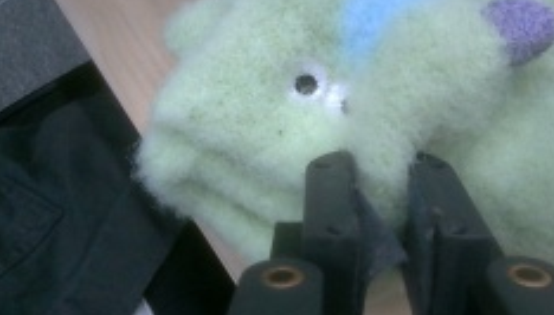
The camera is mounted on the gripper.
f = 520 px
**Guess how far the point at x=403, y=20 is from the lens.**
around 9.9 cm

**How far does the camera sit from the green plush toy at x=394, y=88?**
around 10.0 cm

